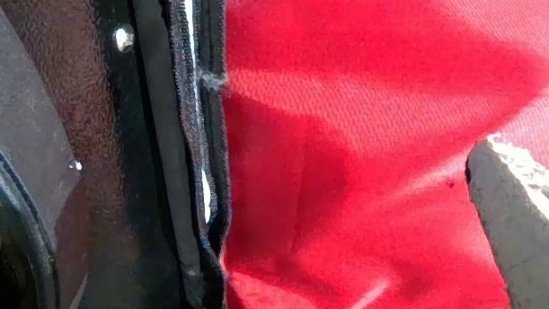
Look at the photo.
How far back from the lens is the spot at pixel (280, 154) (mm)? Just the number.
245
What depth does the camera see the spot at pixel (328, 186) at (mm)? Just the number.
252
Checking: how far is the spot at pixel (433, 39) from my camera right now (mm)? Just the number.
223
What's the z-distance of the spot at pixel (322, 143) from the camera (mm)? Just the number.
241
